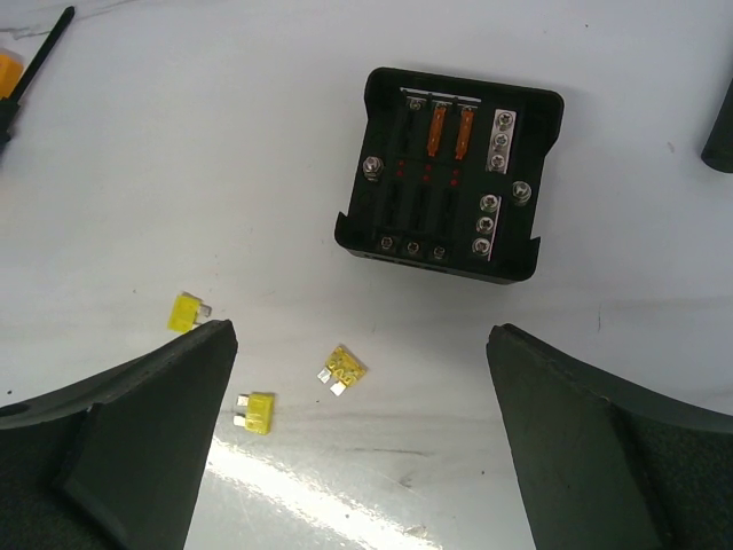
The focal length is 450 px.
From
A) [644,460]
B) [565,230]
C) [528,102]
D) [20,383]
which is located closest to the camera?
[644,460]

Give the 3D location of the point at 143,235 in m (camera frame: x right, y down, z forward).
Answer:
(-0.125, -0.023, 0.247)

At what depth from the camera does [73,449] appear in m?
0.068

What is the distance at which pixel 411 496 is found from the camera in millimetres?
218

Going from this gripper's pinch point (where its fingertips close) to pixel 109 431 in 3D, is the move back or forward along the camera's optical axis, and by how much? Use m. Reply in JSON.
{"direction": "back", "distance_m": 0.071}

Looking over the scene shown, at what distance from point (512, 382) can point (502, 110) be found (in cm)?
13.0

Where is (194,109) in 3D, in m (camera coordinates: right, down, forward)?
(-0.098, -0.094, 0.250)

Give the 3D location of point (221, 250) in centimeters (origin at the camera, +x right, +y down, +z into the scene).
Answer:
(-7.9, -1.5, 24.1)

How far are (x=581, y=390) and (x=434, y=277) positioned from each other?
0.458 feet

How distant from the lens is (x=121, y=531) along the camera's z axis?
83 millimetres

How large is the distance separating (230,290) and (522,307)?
150 mm

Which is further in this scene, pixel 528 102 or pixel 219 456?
pixel 219 456

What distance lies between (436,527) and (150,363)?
0.568 ft

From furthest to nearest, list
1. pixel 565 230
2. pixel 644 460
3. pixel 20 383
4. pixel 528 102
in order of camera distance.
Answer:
1. pixel 20 383
2. pixel 565 230
3. pixel 528 102
4. pixel 644 460

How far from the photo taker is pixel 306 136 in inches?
9.47

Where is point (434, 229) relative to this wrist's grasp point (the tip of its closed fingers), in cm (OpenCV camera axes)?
(3.5, -4.0, 5.5)

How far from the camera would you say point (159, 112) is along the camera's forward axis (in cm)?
25.2

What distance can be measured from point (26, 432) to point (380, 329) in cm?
17.6

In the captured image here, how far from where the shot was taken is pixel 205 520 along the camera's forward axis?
229 millimetres

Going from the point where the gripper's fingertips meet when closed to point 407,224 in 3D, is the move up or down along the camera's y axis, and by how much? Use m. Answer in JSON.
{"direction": "up", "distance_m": 0.042}

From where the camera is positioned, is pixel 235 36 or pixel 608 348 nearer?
pixel 608 348

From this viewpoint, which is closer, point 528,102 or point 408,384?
point 528,102

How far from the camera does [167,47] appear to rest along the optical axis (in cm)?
25.5

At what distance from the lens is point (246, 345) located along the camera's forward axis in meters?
0.235

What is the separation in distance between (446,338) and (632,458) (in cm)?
15.2

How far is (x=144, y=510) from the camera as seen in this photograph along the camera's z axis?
0.297 feet

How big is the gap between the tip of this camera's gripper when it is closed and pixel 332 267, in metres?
0.088
